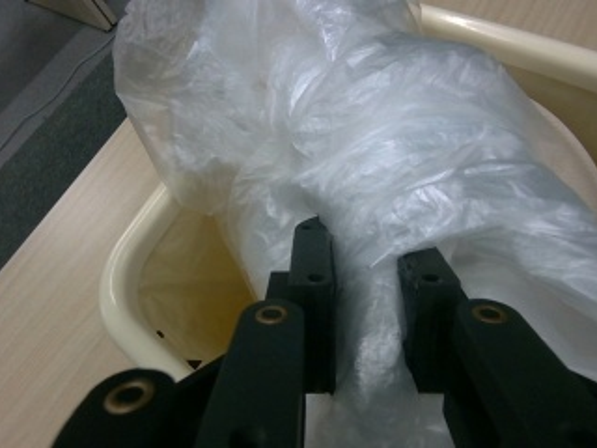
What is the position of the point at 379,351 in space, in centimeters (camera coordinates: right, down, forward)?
(1.6, 2.5, 7.9)

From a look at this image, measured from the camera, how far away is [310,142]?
110 millimetres

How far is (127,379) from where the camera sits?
0.199 feet

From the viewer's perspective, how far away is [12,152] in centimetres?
135.2

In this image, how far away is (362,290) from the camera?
0.280 feet

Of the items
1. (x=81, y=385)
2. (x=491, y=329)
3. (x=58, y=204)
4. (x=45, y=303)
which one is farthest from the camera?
(x=58, y=204)

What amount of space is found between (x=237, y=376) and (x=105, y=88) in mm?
1525

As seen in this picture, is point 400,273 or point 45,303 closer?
point 400,273

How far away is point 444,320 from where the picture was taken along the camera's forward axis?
0.242 ft

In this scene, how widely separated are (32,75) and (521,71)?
1.760 m

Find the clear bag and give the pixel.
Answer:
(415, 140)

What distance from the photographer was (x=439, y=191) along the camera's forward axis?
9.0 cm

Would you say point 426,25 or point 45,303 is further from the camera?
point 45,303

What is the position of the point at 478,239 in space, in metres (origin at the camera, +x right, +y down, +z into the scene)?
(0.040, 0.004, 0.088)

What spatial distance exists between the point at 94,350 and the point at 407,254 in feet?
0.906

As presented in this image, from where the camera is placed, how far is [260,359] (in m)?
0.061

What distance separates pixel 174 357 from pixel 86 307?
234 millimetres

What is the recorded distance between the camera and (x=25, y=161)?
1322 mm
